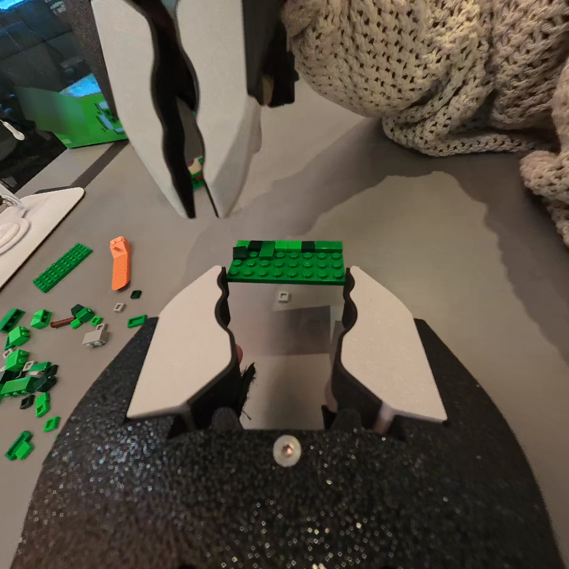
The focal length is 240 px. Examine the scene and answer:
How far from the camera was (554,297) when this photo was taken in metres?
0.144

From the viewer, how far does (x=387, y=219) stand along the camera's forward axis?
209 mm

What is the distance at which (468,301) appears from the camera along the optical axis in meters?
0.155

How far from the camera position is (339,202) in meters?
0.235

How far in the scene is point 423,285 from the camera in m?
0.168

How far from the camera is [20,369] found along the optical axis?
0.208m

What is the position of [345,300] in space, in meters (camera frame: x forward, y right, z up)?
(0.102, 0.026, -0.007)

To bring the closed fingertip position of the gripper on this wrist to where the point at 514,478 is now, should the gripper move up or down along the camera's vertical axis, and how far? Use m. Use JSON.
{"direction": "down", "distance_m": 0.049}

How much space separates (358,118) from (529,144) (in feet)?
0.605

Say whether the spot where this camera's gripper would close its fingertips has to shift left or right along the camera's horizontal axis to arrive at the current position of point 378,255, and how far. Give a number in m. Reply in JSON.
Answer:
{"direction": "right", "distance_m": 0.074}

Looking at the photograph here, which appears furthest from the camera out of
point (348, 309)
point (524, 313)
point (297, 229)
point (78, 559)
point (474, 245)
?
point (297, 229)

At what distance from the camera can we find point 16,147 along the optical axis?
217.9 centimetres

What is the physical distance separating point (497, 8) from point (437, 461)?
0.907 feet

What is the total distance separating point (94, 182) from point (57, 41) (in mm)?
4025

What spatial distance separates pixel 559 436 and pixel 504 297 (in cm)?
7.5

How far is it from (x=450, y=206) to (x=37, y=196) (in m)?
0.603

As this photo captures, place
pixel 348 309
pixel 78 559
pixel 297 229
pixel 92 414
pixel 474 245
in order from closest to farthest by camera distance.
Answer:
pixel 78 559, pixel 92 414, pixel 348 309, pixel 474 245, pixel 297 229

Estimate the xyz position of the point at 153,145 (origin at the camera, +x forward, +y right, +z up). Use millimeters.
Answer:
(116, -64, 67)

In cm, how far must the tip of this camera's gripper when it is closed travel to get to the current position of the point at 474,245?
14.4

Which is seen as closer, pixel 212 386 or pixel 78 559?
pixel 78 559

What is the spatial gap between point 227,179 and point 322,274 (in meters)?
0.067

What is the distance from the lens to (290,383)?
15.2 cm

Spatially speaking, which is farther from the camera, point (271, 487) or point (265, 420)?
point (265, 420)

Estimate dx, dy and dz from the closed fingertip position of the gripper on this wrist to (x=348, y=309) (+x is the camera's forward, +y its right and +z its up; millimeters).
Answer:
(-42, 26, -20)

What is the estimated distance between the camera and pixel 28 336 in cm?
22.9

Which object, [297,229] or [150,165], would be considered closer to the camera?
[150,165]

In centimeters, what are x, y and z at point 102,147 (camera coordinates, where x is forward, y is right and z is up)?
(48.1, -36.6, 27.6)
